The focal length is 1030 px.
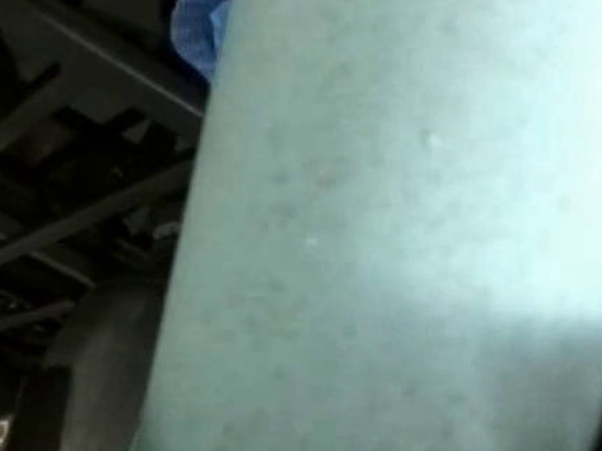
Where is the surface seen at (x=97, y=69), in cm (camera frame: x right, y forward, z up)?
(-5.9, 29.7, 4.5)

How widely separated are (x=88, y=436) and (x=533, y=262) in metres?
0.270

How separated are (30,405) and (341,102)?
58 millimetres

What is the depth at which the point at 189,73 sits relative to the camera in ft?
1.010

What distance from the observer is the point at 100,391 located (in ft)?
1.243

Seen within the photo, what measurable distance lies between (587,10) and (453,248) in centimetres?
3.2

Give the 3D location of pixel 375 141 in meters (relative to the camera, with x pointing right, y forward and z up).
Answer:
(0.009, 0.132, 0.010)

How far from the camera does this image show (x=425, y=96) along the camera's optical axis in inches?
5.14

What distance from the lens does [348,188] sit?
13.2 cm

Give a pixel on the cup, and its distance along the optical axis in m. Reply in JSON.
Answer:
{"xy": [423, 231], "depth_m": 0.131}

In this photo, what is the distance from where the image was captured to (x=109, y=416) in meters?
0.374

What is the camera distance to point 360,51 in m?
0.132

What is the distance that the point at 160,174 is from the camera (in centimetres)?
33.6

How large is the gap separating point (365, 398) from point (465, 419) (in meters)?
0.013

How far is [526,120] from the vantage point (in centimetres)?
13.1
